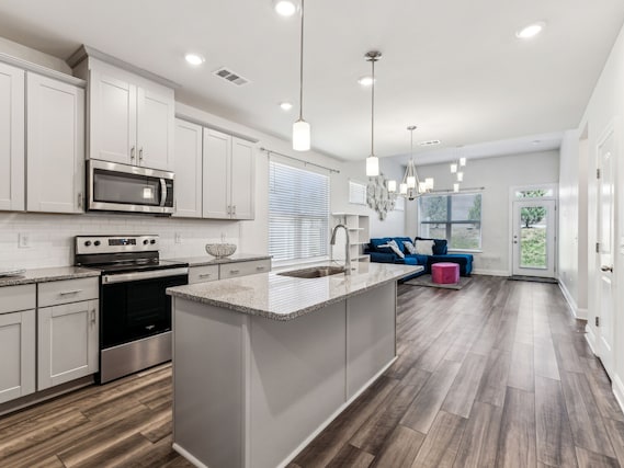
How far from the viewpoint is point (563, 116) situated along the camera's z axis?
4.33 m

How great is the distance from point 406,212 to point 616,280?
7.85 meters

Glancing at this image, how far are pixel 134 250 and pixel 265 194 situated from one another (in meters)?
2.17

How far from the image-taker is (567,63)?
2.97m

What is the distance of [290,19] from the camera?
234 cm

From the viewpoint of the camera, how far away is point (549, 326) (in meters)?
4.28

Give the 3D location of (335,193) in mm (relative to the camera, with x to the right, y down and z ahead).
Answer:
(454, -812, 6613)

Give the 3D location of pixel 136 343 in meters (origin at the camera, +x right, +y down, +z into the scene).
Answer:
(-1.51, 0.94, 2.82)

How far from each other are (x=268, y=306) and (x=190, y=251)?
2790 mm

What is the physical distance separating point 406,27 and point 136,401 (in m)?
3.38

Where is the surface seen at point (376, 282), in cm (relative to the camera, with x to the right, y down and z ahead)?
(42, 32, 217)

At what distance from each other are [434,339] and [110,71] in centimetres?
416

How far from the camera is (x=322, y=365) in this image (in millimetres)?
2095

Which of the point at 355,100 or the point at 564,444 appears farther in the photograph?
the point at 355,100

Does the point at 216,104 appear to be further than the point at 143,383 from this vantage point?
Yes

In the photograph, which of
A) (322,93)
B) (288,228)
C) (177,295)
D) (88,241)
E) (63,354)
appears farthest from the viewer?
(288,228)

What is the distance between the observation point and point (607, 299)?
2.97m

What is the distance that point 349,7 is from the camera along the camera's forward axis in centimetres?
222

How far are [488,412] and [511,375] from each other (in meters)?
0.75

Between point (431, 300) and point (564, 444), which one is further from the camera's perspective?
point (431, 300)

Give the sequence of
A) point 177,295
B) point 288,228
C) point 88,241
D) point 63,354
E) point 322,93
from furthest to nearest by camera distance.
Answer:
point 288,228 → point 322,93 → point 88,241 → point 63,354 → point 177,295

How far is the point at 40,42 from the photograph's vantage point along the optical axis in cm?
258

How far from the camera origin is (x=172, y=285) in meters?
3.07
